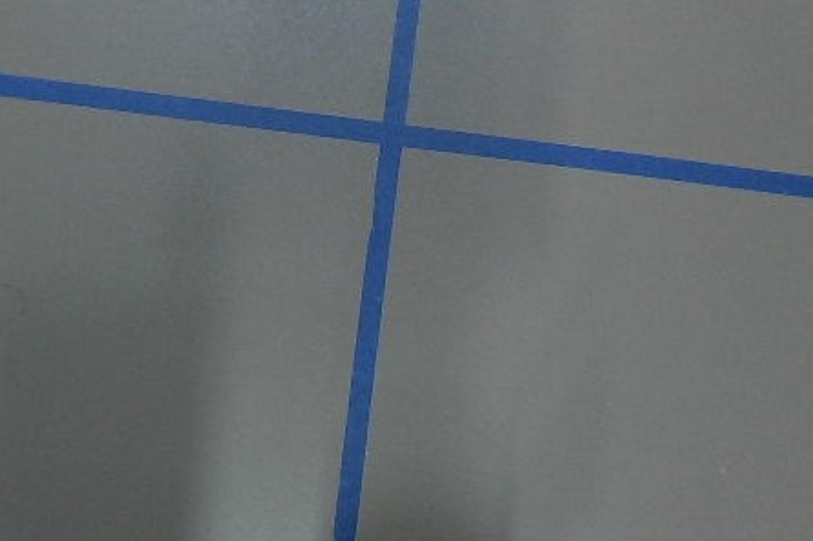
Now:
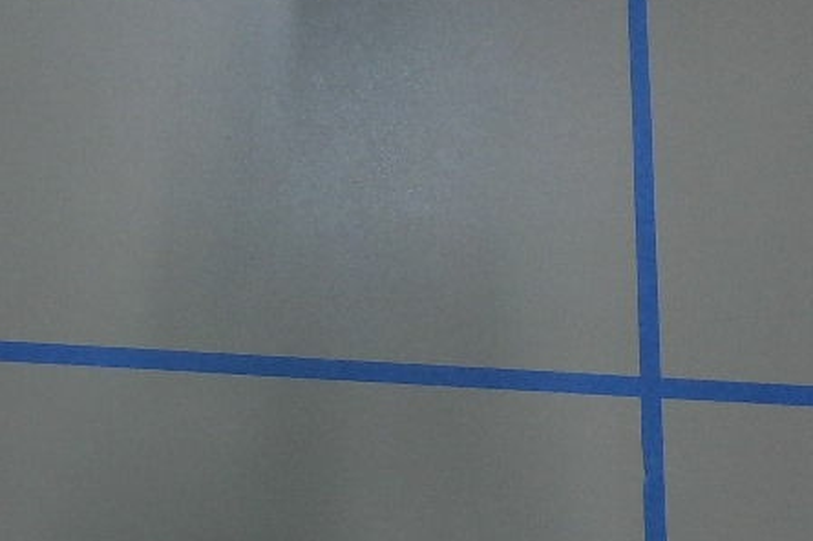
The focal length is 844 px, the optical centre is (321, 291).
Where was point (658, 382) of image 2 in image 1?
[401, 130]
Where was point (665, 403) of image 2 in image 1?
[406, 151]
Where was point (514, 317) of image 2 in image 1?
[258, 48]
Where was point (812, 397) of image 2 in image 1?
[558, 156]
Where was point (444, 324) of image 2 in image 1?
[182, 51]
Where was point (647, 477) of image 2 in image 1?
[374, 226]
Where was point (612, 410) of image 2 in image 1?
[345, 155]
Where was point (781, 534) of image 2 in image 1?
[501, 291]
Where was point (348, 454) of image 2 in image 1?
[64, 181]
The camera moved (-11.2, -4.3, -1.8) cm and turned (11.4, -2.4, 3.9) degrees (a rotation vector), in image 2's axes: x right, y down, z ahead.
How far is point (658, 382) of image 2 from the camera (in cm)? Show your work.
Match in image 1: (401, 130)
Lens distortion: small
Corrected for the turn = (401, 130) rotated by (-11.4, 2.4, -3.9) degrees = (430, 293)
Parallax in x = 430 − 658 = -228 px
Pixels from centre = 430 − 321 = 109 px
Depth = (focal length × move right − pixels from centre × move ahead) ÷ parallax = (844 × (-11.2) − 109 × (-1.8)) ÷ (-228) = (-9452.8 − (-196.2)) ÷ (-228) = -9256.6 ÷ (-228) = 40.6 cm
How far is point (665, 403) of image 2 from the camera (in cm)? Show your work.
Match in image 1: (406, 151)
Lens distortion: small
Corrected for the turn = (406, 151) rotated by (-11.4, 2.4, -3.9) degrees = (437, 313)
Parallax in x = 437 − 665 = -228 px
Pixels from centre = 437 − 321 = 116 px
Depth = (focal length × move right − pixels from centre × move ahead) ÷ parallax = (844 × (-11.2) − 116 × (-1.8)) ÷ (-228) = (-9452.8 − (-208.8)) ÷ (-228) = -9244 ÷ (-228) = 40.5 cm
